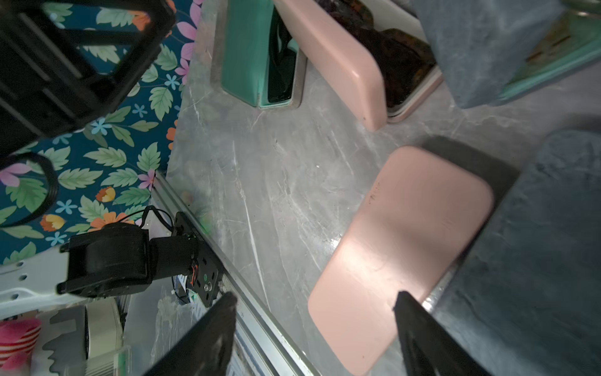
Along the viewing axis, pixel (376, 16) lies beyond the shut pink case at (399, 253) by 56 millimeters.
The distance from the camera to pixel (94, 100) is 113 millimeters.
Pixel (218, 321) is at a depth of 85 millimeters.
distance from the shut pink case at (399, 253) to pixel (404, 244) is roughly 7 millimeters
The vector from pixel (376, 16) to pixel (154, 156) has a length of 612 millimeters.
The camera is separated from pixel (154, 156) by 573 millimeters.
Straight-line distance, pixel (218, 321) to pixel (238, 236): 240 millimeters.
